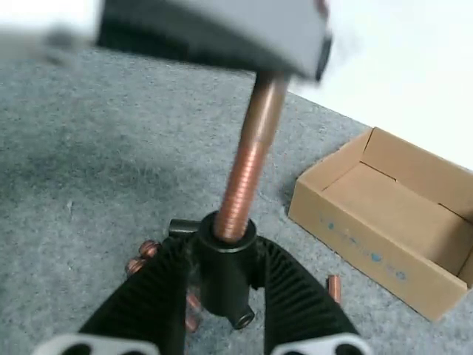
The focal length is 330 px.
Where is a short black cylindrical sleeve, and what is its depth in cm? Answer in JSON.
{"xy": [223, 276], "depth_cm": 11.1}
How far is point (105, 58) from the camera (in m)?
0.58
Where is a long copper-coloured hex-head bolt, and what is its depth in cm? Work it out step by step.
Position in the image: (255, 144)
Edges: (226, 242), (274, 74)
Apparent size = sqrt((274 - 226)**2 + (242 - 74)**2) = 175 px
Physical size ~ 5.4 cm
Distance = focal length * physical size / apparent size = 330 * 5.4 / 175 = 10.2 cm
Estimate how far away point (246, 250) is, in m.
0.11
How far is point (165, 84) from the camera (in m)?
0.53
